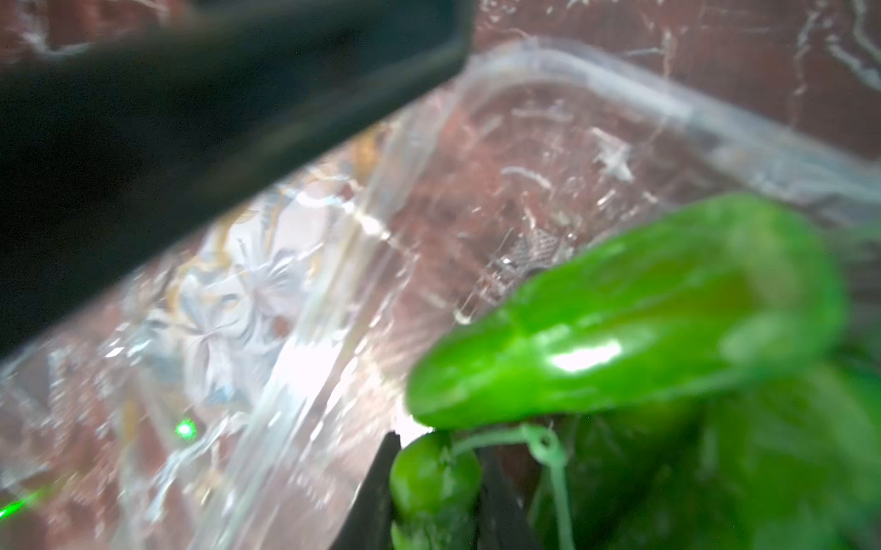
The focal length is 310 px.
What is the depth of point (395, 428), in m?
0.117
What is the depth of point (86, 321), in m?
0.168
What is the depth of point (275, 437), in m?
0.133
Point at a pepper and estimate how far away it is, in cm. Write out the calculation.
Pixel: (432, 478)
Opposite edges: (390, 490), (479, 490)
Size in the image = 479 − 390 = 89 px
Real size ≈ 2.0 cm
Depth = focal length × real size ÷ size in the image = 310 × 2.0 ÷ 89 = 7.0 cm
